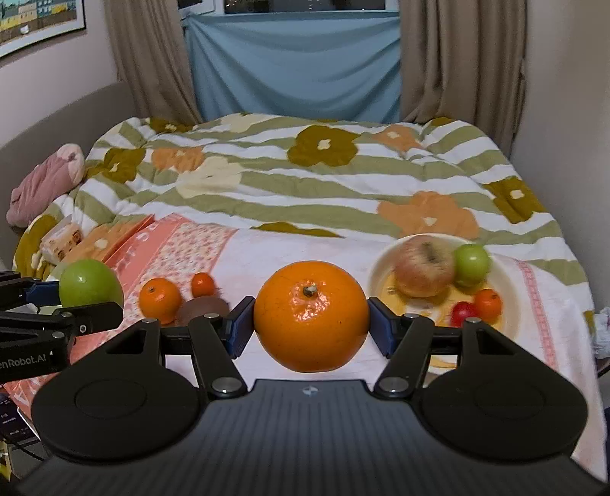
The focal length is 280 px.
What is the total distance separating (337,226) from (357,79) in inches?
39.56

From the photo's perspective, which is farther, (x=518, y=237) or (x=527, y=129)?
(x=527, y=129)

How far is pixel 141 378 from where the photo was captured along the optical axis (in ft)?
0.172

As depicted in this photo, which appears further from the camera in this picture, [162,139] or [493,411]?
[162,139]

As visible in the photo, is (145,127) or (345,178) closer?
(345,178)

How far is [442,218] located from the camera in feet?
2.298

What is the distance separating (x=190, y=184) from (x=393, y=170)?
662 millimetres

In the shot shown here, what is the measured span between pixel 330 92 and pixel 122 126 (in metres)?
1.070

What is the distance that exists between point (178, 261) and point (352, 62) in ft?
4.352

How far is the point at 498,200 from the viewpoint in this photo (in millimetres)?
751

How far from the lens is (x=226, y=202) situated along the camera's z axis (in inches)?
32.76

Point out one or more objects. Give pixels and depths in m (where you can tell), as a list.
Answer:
- brown kiwi-like fruit [202, 309]
- reddish-yellow apple [423, 267]: 0.279 m
- small orange fruit [488, 301]: 0.269 m
- small green apple [472, 263]: 0.297 m
- small red fruit [463, 313]
- cream shallow plate [507, 279]: 0.293 m

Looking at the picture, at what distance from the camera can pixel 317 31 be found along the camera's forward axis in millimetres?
1165

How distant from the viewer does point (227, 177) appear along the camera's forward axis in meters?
0.895

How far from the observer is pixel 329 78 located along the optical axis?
1.320 m

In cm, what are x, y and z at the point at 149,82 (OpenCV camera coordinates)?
(-89.8, -86.5, 124.7)

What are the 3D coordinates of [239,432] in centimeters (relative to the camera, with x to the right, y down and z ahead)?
(-1.3, 3.6, 4.2)

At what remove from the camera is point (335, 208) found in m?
0.752
